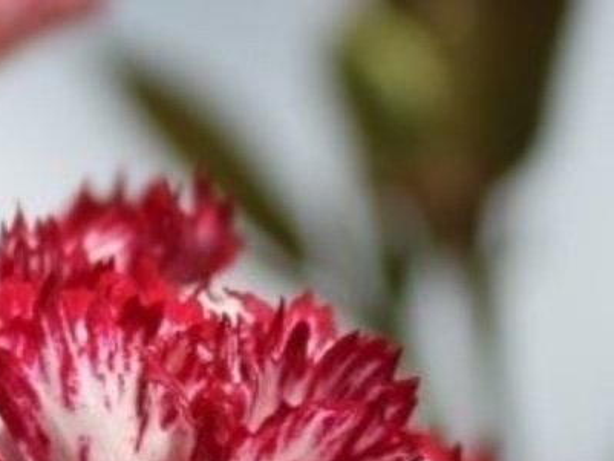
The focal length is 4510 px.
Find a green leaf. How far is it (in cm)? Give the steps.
Pixel: (213, 153)
Opposite edges: (124, 62), (305, 261)
Span in the image = √((305 - 124)² + (261 - 62)²) = 269 px
Real span ≈ 2.5 cm
Distance from the camera = focal length · real span / span in the image = 4510 · 2.5 / 269 = 41.9 cm
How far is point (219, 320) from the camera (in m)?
0.25
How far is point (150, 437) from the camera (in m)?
0.24
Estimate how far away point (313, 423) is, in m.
0.24
